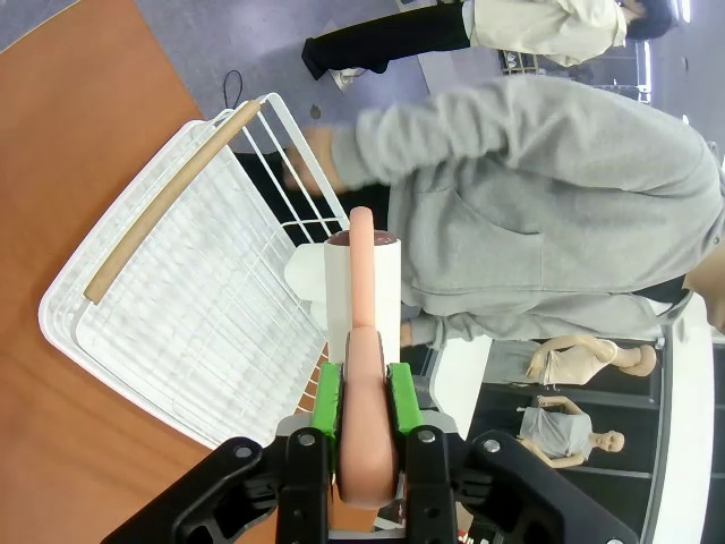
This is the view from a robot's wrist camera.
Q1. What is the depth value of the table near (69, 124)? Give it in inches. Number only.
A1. 12.4

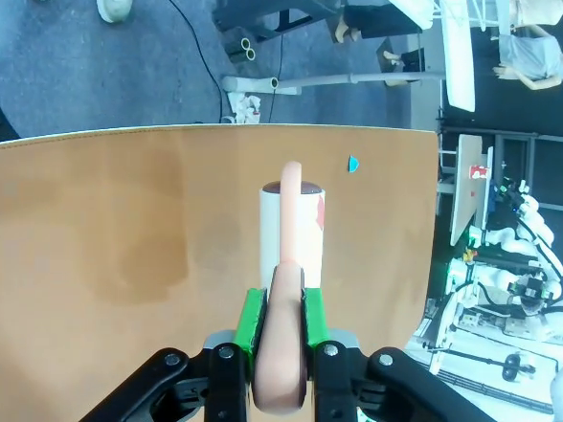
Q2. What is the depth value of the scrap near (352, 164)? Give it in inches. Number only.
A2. 18.7

